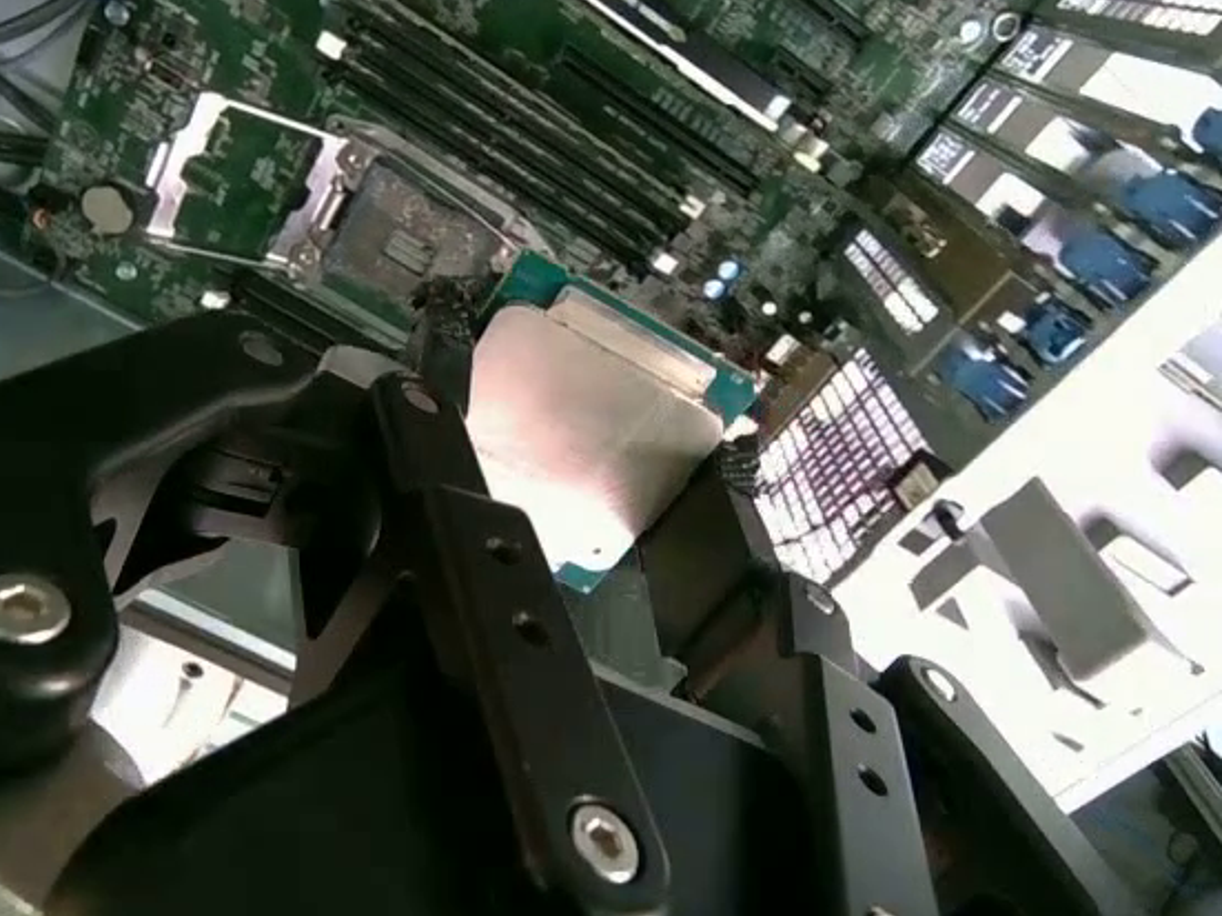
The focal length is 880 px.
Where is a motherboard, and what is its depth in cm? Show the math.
Position in the image: (351, 127)
Edge pixels: (49, 155), (914, 155)
Span in the image = 914 - 49 = 865 px
Actual span ≈ 34.0 cm
Distance from the camera = focal length · actual span / span in the image = 880 · 34.0 / 865 = 34.6 cm
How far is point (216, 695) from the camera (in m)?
0.507
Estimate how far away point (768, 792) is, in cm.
8.4
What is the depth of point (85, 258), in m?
0.373
